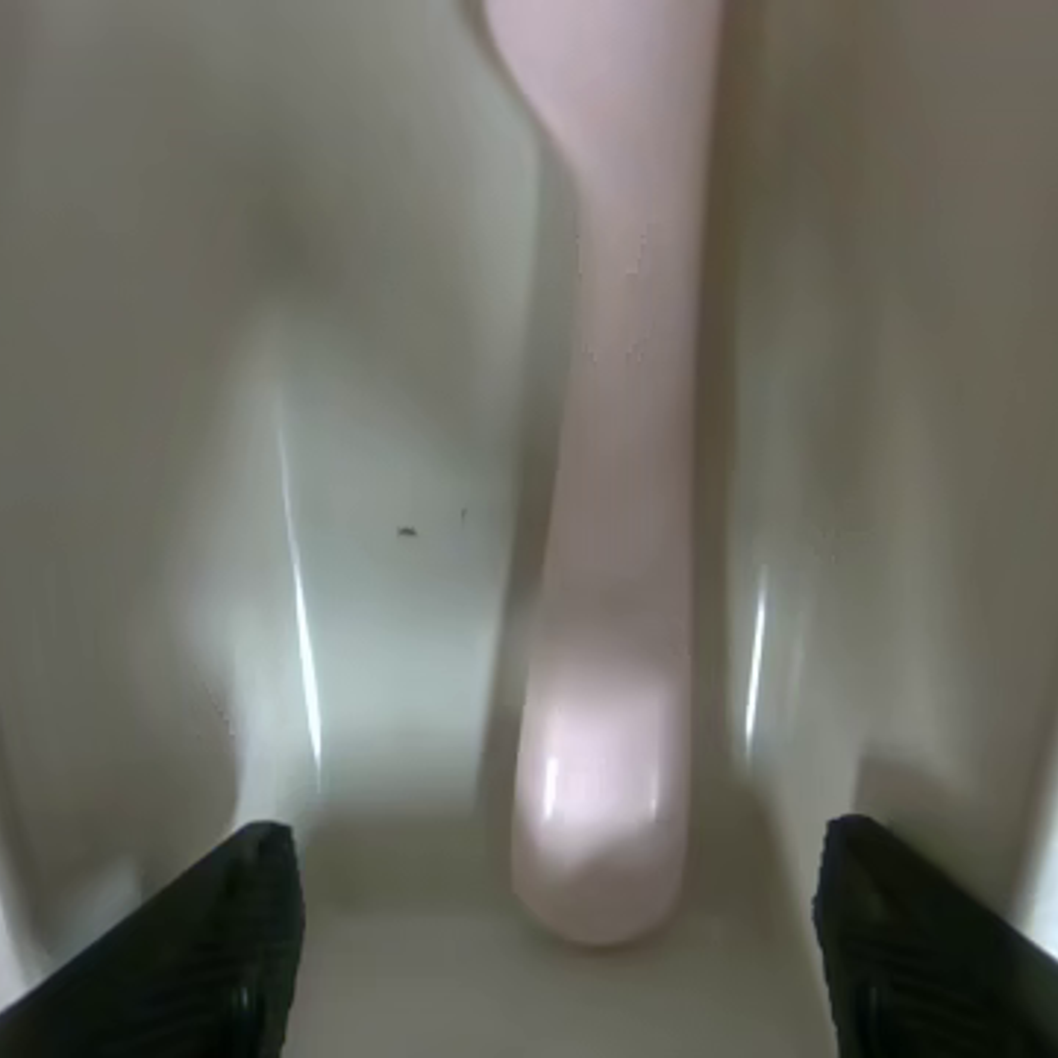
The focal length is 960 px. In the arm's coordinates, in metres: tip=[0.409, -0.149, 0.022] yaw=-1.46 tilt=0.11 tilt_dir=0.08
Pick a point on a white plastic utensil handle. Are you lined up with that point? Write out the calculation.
White plastic utensil handle: pixel (606, 57)
Spot straight below the gripper: (560, 736)
Gap right in the picture ≈ 0.004 m
Gap up in the picture ≈ 0.076 m
Picture right, in the arm's axes = (cos(yaw), sin(yaw)) = (cos(-1.46), sin(-1.46)) = (0.111, -0.994)
Picture up, in the arm's axes = (-sin(yaw), cos(yaw)) = (0.994, 0.111)
Move = gap right × picture right + gap up × picture up = 0.004 × (0.111, -0.994) + 0.076 × (0.994, 0.111) = (0.076, 0.004) m
New position = tip + move = (0.409, -0.149) + (0.076, 0.004) = (0.485, -0.145) m
Length of the move = √(0.076² + 0.004²) = 0.076 m
Lined up (within 0.02 m)? 0.076 ≥ 0.02, so no
